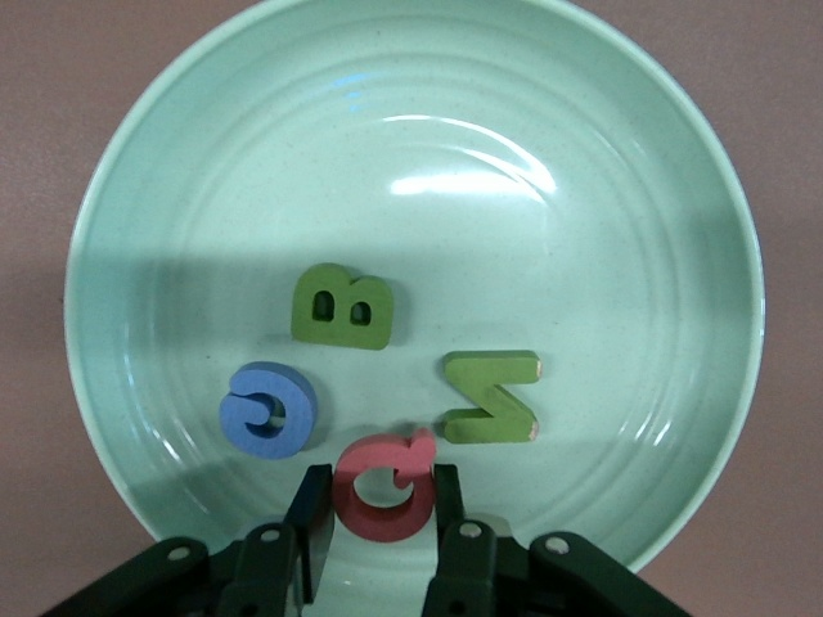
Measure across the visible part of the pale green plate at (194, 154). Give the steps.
True size: about 19.2 cm
Opposite edges: (68, 260), (764, 294)
Apparent size = sqrt((764 - 68)^2 + (294 - 260)^2) = 697 px
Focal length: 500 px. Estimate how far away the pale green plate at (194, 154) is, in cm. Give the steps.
Distance = focal length * true size / apparent size = 500 * 19.2 / 697 = 13.8 cm
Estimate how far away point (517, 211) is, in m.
0.155
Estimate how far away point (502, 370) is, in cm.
15.9
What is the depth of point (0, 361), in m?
0.168
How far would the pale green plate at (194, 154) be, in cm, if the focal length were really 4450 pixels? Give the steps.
Distance = focal length * true size / apparent size = 4450 * 19.2 / 697 = 122.6 cm
